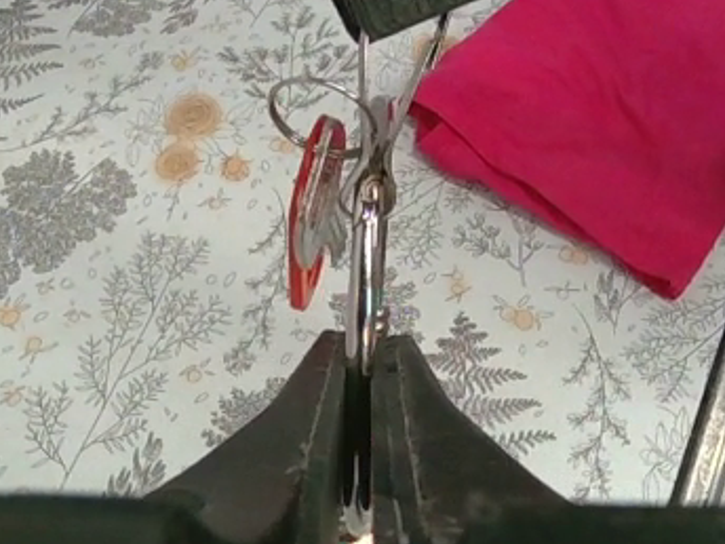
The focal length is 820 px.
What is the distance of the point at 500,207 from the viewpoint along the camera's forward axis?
0.523 m

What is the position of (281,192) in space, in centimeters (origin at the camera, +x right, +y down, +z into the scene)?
(-5.2, -5.1, 52.9)

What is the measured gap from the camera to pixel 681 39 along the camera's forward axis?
575mm

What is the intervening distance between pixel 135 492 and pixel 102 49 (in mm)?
328

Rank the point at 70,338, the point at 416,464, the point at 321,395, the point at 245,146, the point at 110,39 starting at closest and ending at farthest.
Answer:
1. the point at 416,464
2. the point at 321,395
3. the point at 70,338
4. the point at 245,146
5. the point at 110,39

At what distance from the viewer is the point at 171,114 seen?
56.2cm

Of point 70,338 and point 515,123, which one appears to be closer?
point 70,338

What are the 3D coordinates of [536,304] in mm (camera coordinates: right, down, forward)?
(104, 19, 488)

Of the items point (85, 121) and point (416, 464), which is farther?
point (85, 121)

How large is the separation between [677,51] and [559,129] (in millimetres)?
119

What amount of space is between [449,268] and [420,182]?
0.220ft

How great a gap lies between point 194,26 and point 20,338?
0.266 metres

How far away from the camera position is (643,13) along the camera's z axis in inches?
23.12

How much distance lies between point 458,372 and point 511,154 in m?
0.148

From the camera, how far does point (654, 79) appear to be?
1.819ft

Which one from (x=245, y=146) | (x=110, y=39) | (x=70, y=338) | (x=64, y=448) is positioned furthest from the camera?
(x=110, y=39)

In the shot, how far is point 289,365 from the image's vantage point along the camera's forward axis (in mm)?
468

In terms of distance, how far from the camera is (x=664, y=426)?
0.450 m

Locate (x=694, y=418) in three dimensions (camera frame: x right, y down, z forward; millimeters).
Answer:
(185, 81, 453)

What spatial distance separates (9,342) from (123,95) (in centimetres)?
19.3

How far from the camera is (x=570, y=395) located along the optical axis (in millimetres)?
459

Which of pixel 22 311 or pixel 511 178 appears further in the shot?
pixel 511 178

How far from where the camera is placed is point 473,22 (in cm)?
60.9
